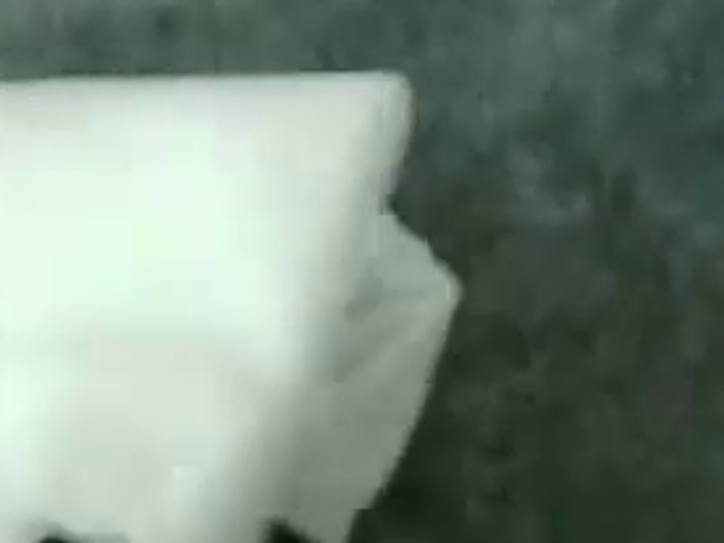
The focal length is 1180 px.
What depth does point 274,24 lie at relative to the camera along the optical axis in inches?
5.98

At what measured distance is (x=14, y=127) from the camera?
0.129 metres

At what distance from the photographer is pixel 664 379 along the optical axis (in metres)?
0.137

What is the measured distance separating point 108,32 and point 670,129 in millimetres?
72

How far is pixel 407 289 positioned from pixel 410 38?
0.034 metres

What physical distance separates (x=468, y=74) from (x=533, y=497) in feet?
0.165

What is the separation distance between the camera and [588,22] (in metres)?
0.143

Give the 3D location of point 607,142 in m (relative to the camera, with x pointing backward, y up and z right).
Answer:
(-0.141, 0.014, 0.028)

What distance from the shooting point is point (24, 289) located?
0.420ft

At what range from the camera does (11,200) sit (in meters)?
0.128

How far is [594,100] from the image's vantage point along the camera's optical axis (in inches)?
5.58

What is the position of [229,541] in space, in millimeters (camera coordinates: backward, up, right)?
(-121, -28, -14)

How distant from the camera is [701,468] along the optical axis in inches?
5.33

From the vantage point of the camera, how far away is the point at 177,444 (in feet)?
0.402

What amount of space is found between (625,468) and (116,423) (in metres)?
0.057

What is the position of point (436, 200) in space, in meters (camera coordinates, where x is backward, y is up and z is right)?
(-0.145, 0.008, 0.009)

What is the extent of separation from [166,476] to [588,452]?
0.049 metres
